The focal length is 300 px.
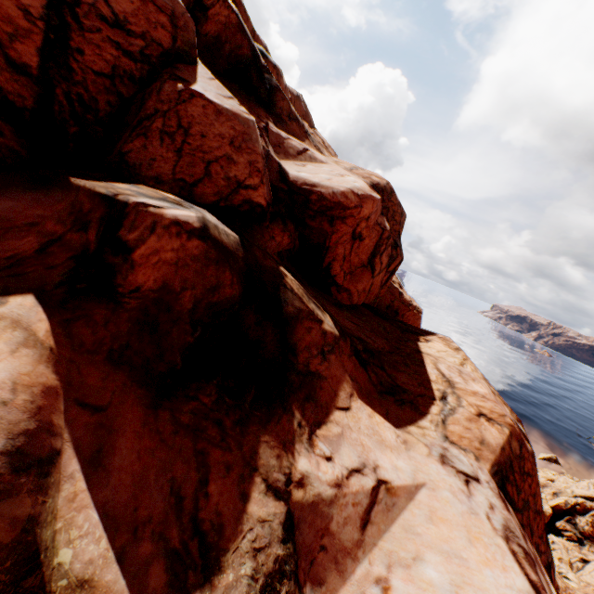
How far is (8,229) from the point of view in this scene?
593 cm

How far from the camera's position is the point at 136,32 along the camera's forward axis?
10.2m

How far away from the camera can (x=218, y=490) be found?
18.9 ft

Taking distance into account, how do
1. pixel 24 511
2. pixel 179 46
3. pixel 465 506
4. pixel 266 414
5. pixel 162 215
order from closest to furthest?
pixel 24 511 → pixel 162 215 → pixel 266 414 → pixel 465 506 → pixel 179 46

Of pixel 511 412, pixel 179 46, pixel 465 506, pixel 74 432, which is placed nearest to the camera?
pixel 74 432

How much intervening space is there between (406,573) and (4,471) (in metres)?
7.73

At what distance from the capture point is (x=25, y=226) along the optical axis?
19.9 ft

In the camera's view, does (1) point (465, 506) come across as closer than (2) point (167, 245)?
No

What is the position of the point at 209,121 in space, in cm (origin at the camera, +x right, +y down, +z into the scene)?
(-295, -591, 998)

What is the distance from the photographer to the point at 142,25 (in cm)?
1037

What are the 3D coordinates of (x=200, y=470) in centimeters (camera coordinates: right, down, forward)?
(-190, 339, 581)

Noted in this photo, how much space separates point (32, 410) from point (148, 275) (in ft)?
11.1

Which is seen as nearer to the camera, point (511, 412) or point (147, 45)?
point (147, 45)

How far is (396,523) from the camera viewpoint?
7289 millimetres

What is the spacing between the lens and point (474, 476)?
8930mm

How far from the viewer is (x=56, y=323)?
555cm

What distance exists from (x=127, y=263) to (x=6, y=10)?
27.0 feet

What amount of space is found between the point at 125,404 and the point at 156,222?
3.71 meters

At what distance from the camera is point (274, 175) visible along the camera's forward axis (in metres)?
12.9

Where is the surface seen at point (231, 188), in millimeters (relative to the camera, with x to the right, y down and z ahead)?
(-2277, -3763, 10336)

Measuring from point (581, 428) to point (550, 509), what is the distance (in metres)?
50.2

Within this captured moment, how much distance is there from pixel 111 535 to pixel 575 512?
134 ft

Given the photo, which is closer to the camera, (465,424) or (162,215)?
(162,215)
